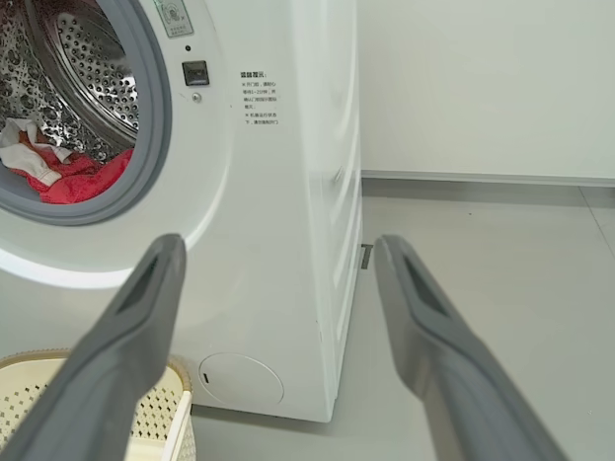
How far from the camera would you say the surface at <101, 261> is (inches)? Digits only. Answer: 22.0
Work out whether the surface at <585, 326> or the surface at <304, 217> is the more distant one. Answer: surface at <585, 326>
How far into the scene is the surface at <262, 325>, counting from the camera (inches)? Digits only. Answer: 21.7
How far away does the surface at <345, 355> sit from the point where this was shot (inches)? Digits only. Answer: 30.2
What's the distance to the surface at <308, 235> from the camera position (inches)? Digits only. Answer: 18.6
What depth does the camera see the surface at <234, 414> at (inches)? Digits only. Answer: 26.7
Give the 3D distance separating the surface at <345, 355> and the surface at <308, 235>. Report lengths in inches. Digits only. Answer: 14.0
